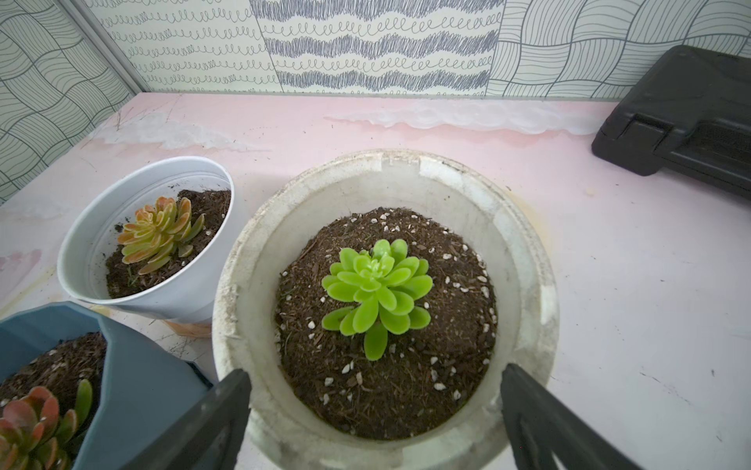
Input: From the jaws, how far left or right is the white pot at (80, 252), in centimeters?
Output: 22.9 cm left.
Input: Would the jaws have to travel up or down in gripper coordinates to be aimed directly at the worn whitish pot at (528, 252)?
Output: Up.
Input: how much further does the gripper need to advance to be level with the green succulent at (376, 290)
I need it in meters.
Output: 0.054 m.
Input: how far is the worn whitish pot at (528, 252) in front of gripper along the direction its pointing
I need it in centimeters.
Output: 5.0 cm.
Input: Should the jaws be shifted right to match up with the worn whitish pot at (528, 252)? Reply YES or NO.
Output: YES.
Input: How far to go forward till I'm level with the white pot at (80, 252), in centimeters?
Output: 11.1 cm.
